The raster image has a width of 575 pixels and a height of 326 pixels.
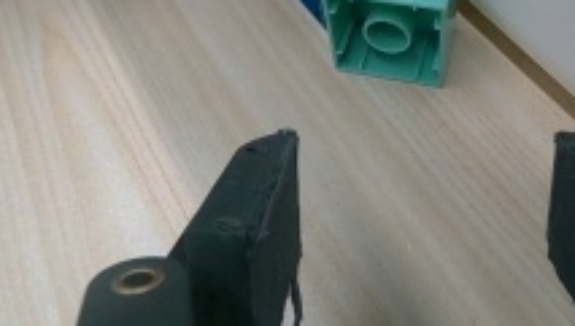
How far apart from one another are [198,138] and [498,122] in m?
0.082

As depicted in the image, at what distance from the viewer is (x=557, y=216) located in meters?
0.093

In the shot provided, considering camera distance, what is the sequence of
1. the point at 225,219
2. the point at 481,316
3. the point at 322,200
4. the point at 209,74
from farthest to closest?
the point at 209,74, the point at 322,200, the point at 481,316, the point at 225,219

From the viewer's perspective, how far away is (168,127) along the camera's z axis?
0.558 ft

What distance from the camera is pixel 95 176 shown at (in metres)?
0.166

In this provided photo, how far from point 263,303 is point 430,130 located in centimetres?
9.0

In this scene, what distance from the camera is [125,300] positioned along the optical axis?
0.068 m

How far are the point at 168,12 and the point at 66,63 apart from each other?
0.113ft

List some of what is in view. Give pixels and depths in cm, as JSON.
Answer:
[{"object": "teal brick", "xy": [390, 12], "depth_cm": 14.5}]

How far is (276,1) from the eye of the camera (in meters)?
0.188

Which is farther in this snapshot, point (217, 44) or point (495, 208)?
point (217, 44)

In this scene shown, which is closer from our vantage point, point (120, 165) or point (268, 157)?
point (268, 157)

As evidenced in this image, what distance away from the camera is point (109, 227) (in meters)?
0.158

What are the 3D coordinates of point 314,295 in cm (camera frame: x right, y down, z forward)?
(0.7, 3.1, 13.8)

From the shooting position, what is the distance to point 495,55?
0.161 m

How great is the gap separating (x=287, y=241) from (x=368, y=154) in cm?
6.8

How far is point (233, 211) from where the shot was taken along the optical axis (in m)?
0.078

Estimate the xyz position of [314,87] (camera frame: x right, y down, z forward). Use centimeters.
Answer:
(0.8, -2.2, 16.7)
